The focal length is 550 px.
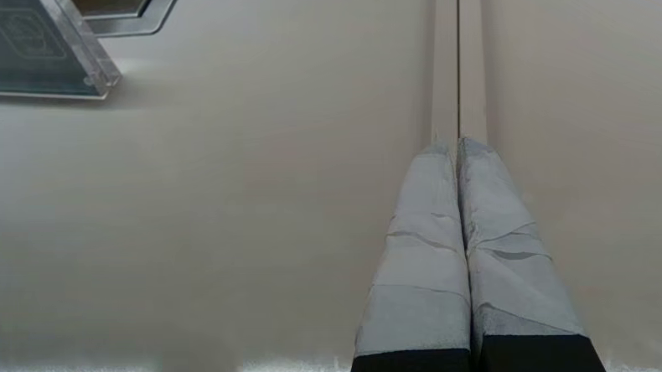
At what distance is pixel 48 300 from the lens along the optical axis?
281 millimetres

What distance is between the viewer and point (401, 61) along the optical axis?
35.2cm

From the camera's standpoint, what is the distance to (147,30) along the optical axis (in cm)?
42.5

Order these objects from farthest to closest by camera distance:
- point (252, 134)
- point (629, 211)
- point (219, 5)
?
1. point (219, 5)
2. point (252, 134)
3. point (629, 211)

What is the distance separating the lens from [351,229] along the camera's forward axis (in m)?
0.273

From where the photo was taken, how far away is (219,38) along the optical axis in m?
0.404

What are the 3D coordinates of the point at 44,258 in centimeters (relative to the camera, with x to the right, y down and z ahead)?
(-14.4, 3.7, 29.9)

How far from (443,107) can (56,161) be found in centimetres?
23.2

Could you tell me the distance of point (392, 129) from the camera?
12.31 inches

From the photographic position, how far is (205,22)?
0.422 meters

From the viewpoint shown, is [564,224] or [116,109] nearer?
[564,224]

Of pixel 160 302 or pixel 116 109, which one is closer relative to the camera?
pixel 160 302

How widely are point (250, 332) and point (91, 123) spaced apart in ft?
0.633

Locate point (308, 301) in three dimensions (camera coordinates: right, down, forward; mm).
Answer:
(-9, 53, 252)

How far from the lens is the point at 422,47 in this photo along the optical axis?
0.359 meters

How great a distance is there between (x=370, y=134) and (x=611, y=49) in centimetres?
16.7

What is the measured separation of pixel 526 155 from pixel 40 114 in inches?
12.17

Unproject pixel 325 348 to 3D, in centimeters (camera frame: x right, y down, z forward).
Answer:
(-0.2, 7.1, 23.8)

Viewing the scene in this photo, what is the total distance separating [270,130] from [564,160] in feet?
0.555

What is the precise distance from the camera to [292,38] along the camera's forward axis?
38.9 centimetres

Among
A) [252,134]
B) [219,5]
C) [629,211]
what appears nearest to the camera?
[629,211]

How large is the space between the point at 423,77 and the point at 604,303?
17.7 centimetres

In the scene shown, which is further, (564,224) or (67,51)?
(67,51)
